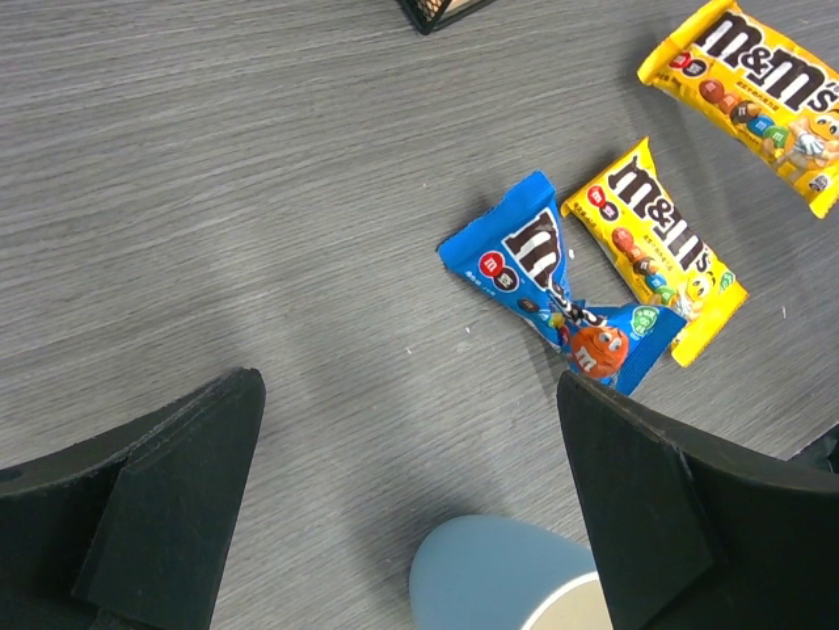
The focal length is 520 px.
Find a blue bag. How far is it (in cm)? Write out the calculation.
Pixel: (557, 290)
Edges: (486, 212), (644, 374)
Apparent size = sqrt((644 - 486)^2 + (374 - 212)^2) = 226 px
Actual size ≈ 11.2 cm
Depth = focal length * actual size / apparent size = 520 * 11.2 / 226 = 25.8 cm
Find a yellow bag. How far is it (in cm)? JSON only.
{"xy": [656, 244], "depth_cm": 28.7}
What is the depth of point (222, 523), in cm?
11.6
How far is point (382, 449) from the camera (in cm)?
25.0
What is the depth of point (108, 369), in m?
0.21
